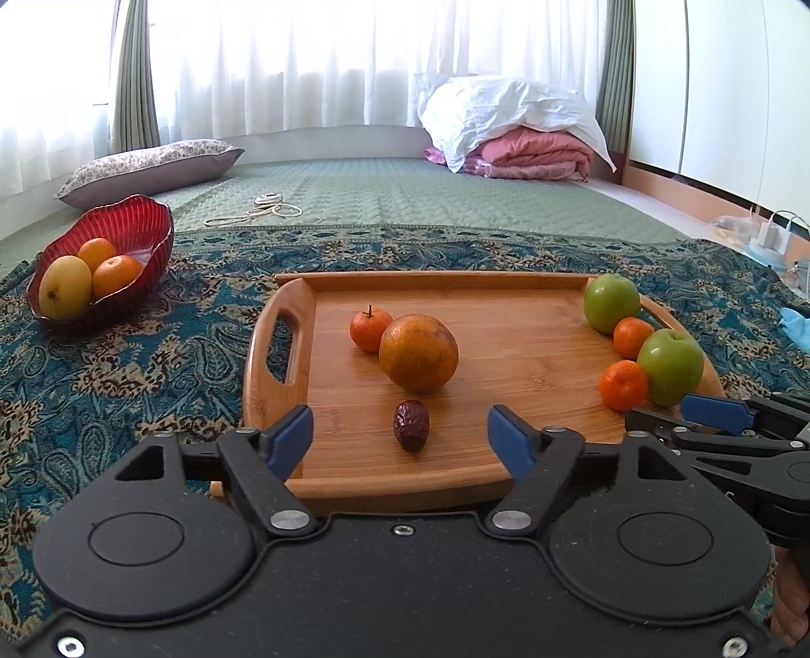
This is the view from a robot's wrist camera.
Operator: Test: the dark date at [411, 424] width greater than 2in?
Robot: No
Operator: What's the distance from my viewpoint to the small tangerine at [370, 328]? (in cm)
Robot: 27.7
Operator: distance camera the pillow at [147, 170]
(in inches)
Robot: 37.4
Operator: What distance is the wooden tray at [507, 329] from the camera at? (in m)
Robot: 0.330
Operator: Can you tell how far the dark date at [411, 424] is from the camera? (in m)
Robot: 0.202
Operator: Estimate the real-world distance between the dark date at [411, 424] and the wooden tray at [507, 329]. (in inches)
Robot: 6.4
